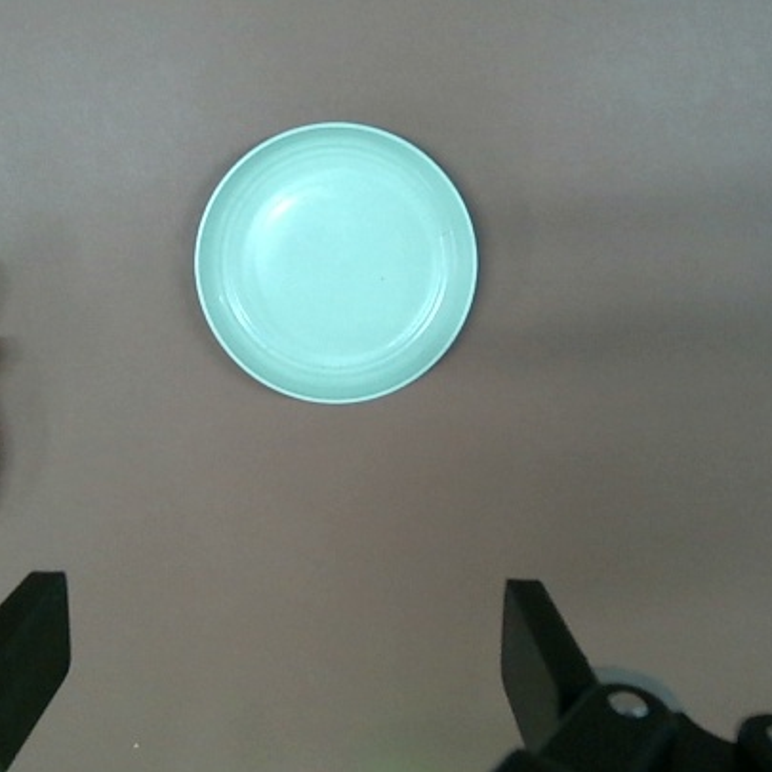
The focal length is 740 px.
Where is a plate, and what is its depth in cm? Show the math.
Location: (334, 239)
Edge pixels: (197, 249), (474, 276)
Span in pixels = sqrt((474 - 197)^2 + (276 - 249)^2) = 278 px
Actual span ≈ 19.7 cm
Depth = focal length * actual span / span in pixels = 740 * 19.7 / 278 = 52.4 cm
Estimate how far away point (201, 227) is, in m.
0.514
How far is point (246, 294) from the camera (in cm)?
54.3
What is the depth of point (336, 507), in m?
0.592
